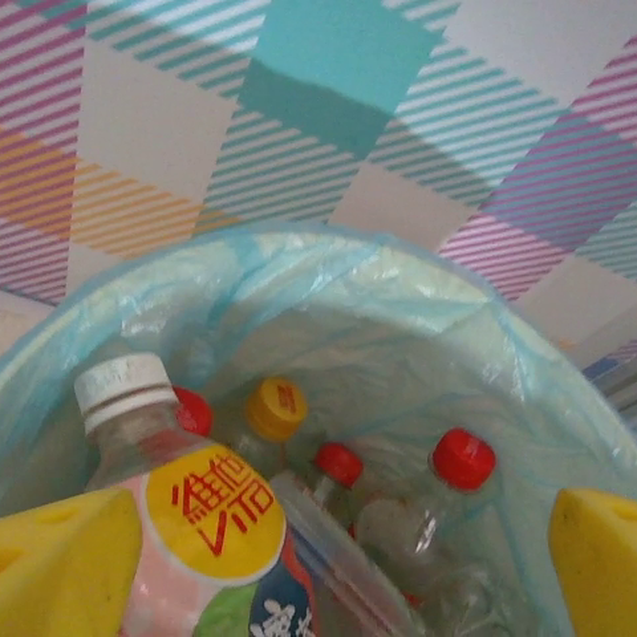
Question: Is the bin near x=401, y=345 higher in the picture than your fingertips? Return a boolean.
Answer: True.

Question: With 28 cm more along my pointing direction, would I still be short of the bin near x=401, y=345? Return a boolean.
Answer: False

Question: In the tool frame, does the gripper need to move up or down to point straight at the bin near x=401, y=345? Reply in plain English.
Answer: You'd move down.

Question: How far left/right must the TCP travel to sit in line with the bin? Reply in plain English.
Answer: That's 3.0 cm right.

